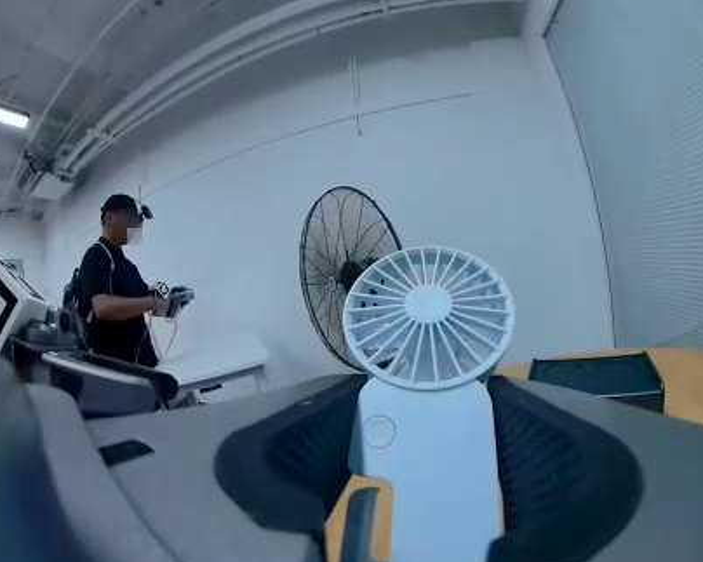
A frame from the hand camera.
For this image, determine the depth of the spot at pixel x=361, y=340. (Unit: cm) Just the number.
11.1
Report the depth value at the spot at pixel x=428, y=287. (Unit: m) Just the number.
0.110
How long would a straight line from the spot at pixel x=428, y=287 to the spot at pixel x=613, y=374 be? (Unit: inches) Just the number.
20.2
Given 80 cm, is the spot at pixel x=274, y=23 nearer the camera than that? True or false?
false
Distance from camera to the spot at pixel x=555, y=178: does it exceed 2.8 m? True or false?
false
